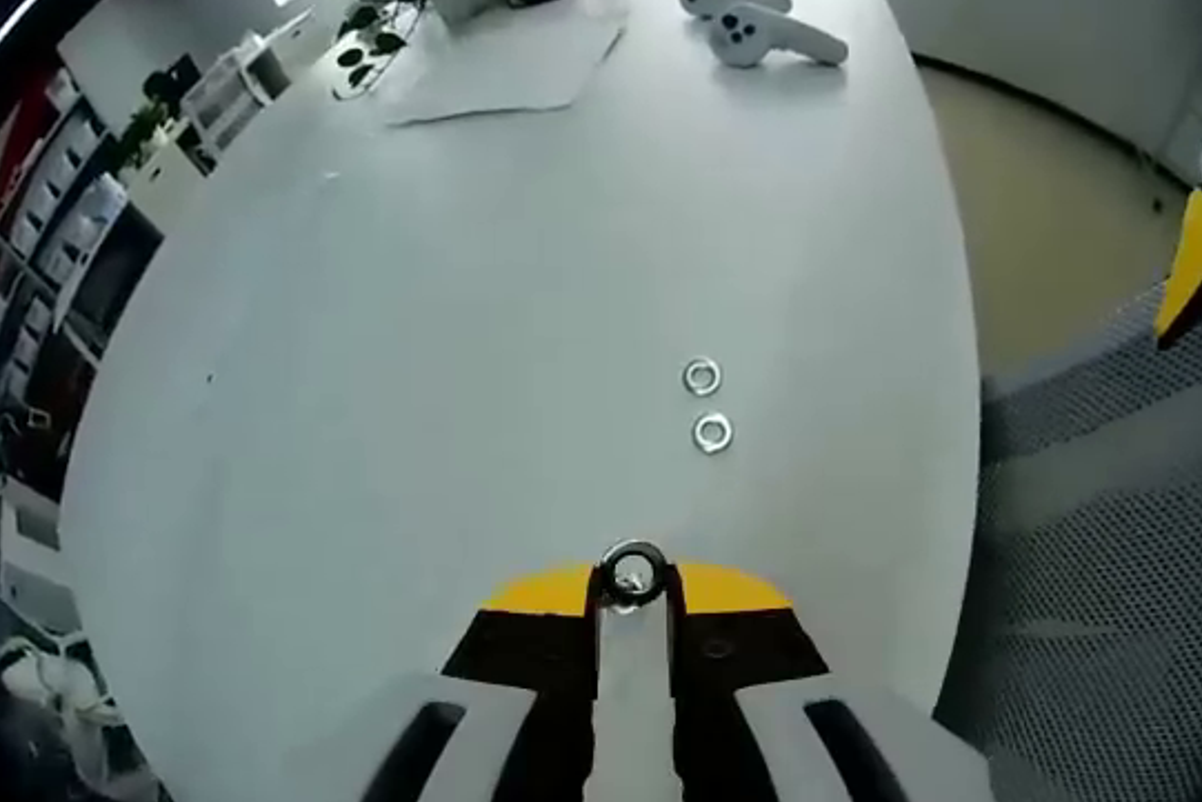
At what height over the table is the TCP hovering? 4 in
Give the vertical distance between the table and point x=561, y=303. 0 in
